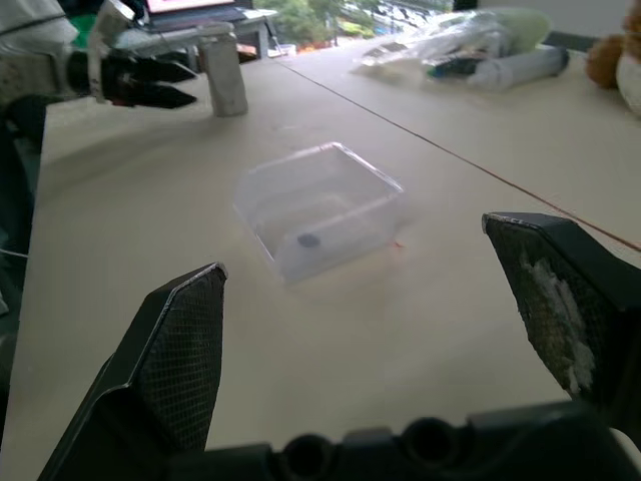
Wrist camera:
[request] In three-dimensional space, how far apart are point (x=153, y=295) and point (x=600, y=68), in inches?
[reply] 21.4 in
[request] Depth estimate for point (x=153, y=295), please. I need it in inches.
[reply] 3.1 in
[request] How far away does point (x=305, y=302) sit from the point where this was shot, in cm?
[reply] 24.3 cm
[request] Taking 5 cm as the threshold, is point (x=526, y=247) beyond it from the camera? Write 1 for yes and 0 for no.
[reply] 1
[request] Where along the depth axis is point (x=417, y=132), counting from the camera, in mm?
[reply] 451 mm
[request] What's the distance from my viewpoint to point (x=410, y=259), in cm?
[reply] 27.8 cm
